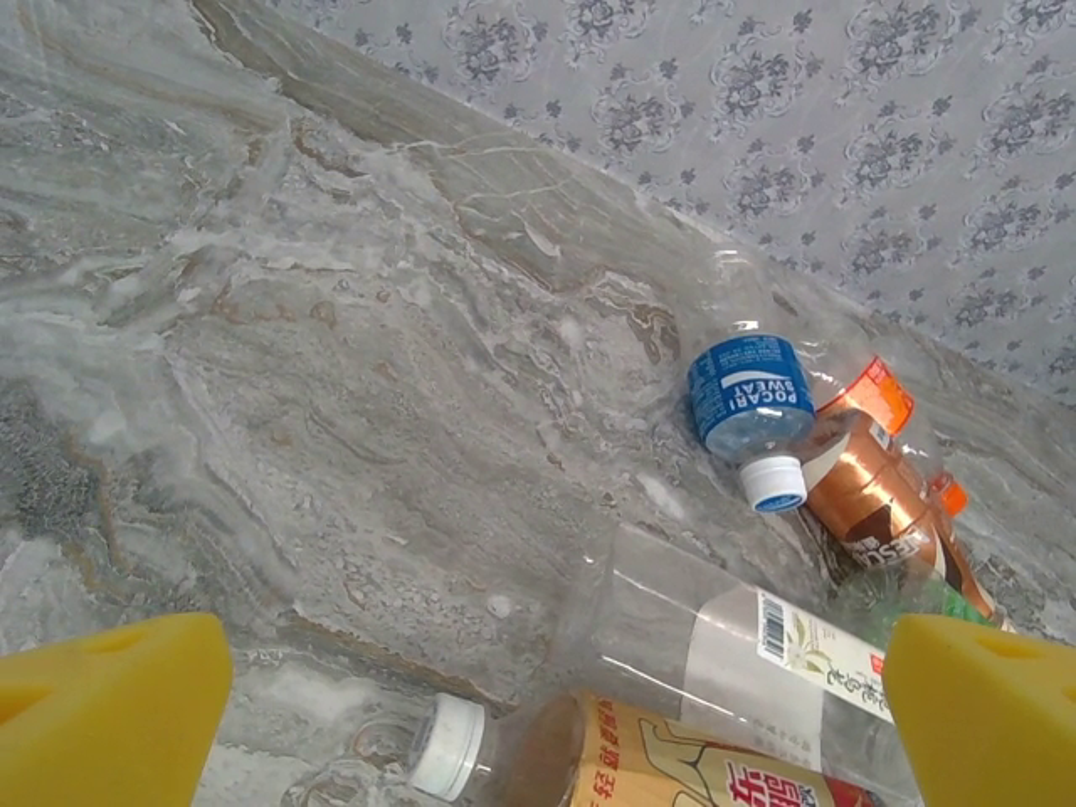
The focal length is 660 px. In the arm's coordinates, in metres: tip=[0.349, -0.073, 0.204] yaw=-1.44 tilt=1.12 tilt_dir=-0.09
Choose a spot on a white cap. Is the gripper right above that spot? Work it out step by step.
White cap: pixel (446, 747)
Spot straight below the gripper: (335, 784)
Offset right in the image ≈ 0.026 m
Offset up in the image ≈ 0.008 m
Image right, in the arm's axes = (cos(yaw), sin(yaw)) = (cos(-1.44), sin(-1.44)) = (0.130, -0.991)
Image up, in the arm's axes = (-sin(yaw), cos(yaw)) = (0.991, 0.130)
Move = offset right · image right + offset up · image up = 0.026 · (0.130, -0.991) + 0.008 · (0.991, 0.130) = (0.011, -0.025) m
Target = tip + move = (0.349, -0.073) + (0.011, -0.025) = (0.360, -0.098) m
Distance to move = √(0.011² + (-0.025)²) = 0.027 m
Lined up (within 0.02 m)? 0.027 ≥ 0.02, so no
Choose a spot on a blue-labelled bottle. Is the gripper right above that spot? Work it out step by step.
Blue-labelled bottle: pixel (748, 387)
Spot straight below the gripper: (335, 784)
Offset right in the image ≈ 0.170 m
Offset up in the image ≈ 0.186 m
Image right, in the arm's axes = (cos(yaw), sin(yaw)) = (cos(-1.44), sin(-1.44)) = (0.130, -0.991)
Image up, in the arm's axes = (-sin(yaw), cos(yaw)) = (0.991, 0.130)
Move = offset right · image right + offset up · image up = 0.170 · (0.130, -0.991) + 0.186 · (0.991, 0.130) = (0.206, -0.144) m
Target = tip + move = (0.349, -0.073) + (0.206, -0.144) = (0.555, -0.217) m
Distance to move = √(0.206² + (-0.144)²) = 0.251 m
Lined up (within 0.02 m)? 0.251 ≥ 0.02, so no
